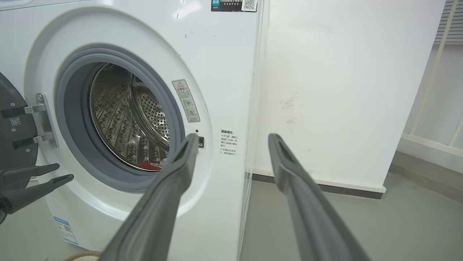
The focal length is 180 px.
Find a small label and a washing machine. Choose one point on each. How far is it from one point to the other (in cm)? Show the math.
Small label: at (181, 85), depth ≈ 32.8 cm
Washing machine: at (134, 53), depth ≈ 32.7 cm
Offset across the image ≈ 10.6 cm
Depth offset = 32.8 − 32.7 = 0.1 cm
Total distance = √(offset across the image² + depth offset²) = √(10.6² + 0.1²) = 10.6 cm
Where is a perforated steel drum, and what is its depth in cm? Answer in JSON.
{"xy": [131, 127], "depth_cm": 78.2}
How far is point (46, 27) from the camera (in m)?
0.336
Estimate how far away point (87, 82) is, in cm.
45.0
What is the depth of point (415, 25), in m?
0.679
